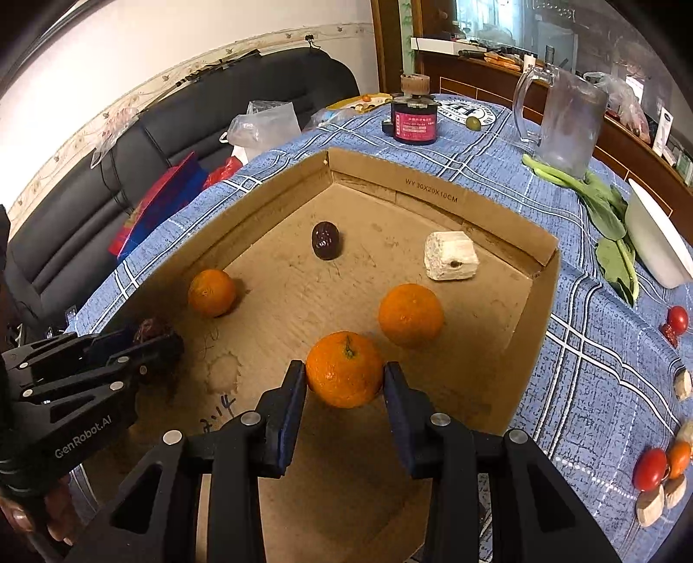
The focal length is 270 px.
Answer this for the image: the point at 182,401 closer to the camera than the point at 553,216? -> Yes
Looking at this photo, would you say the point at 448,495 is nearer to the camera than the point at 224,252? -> Yes
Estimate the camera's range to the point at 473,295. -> 0.15 m from the camera.
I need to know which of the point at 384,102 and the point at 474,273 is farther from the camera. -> The point at 384,102 is the farther one.
